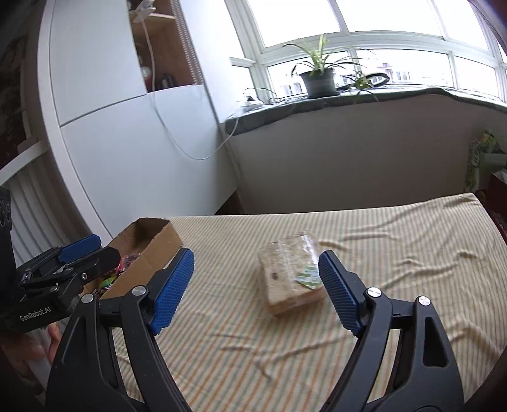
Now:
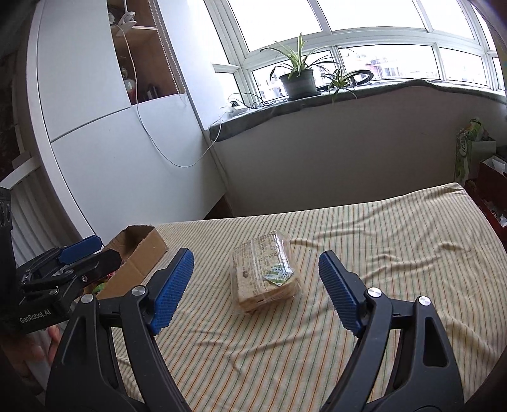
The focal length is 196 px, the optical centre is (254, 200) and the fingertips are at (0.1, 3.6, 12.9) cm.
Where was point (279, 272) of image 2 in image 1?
[312, 275]
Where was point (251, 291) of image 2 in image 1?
[283, 293]
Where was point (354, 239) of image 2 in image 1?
[379, 243]
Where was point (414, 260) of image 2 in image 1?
[435, 266]
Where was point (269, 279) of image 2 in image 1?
[301, 282]
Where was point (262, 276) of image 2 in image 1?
[295, 278]
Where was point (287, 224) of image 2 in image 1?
[312, 225]
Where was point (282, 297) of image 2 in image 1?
[314, 300]
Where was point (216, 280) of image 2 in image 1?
[238, 280]
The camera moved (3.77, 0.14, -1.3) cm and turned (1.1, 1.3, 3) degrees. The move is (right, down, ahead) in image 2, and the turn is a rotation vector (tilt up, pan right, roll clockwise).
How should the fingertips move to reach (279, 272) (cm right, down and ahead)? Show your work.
Same point in image 1: (312, 275)
Lens distortion: too large to triangulate
Depth by eye ≈ 22.4 cm
Right of the camera ≈ 3.1 cm
Down from the camera ≈ 8.7 cm
Offset = (right, down, depth) − fingertips = (3.1, 8.7, 22.4) − (0.1, 3.6, 12.9) = (3.0, 5.1, 9.5) cm
Between the fingers? no
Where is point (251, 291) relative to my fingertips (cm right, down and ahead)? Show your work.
Same point in image 1: (283, 293)
Lens distortion: too large to triangulate
Depth by eye ≈ 21.4 cm
Right of the camera ≈ -0.3 cm
Down from the camera ≈ 10.7 cm
Offset = (right, down, depth) − fingertips = (-0.3, 10.7, 21.4) − (0.1, 3.6, 12.9) = (-0.4, 7.1, 8.5) cm
Between the fingers? no
